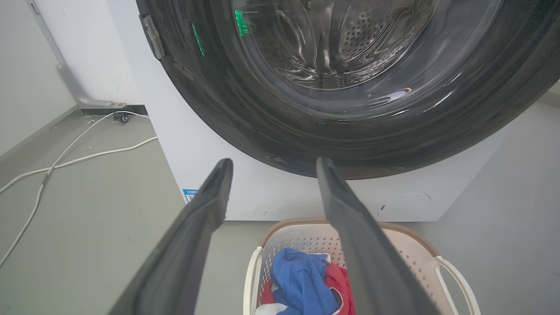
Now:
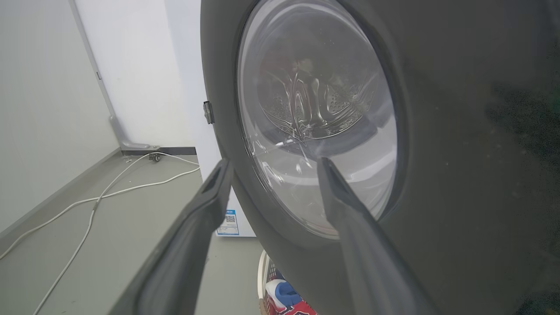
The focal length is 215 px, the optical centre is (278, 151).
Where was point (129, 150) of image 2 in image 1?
[90, 109]
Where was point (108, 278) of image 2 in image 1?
[55, 275]
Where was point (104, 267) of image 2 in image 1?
[51, 259]
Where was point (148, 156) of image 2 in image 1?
[112, 116]
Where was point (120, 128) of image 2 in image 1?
[74, 81]
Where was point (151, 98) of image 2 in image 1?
[107, 39]
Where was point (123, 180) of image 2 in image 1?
[82, 145]
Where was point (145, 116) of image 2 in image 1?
[103, 64]
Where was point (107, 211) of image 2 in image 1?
[60, 185]
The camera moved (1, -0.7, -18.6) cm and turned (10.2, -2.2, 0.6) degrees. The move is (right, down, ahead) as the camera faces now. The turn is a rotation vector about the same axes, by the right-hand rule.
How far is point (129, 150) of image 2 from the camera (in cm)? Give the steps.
Match in image 1: (90, 109)
Lens distortion: too large to triangulate
Depth ≈ 119.3 cm
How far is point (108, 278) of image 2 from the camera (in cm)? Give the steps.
Match in image 1: (55, 275)
Lens distortion: too large to triangulate
Depth ≈ 59.7 cm
